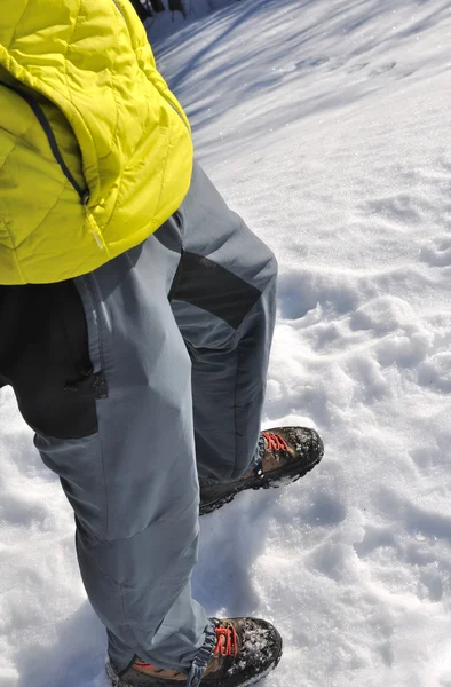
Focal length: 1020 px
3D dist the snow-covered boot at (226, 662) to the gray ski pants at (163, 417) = 0.50 metres.
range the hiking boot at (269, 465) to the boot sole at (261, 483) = 0.04 metres.
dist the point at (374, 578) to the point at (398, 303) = 0.67 metres.
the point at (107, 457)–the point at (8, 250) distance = 0.30 metres.
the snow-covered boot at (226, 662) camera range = 1.60 metres.
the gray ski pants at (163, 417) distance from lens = 1.32 metres.
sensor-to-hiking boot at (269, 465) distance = 1.85 metres.
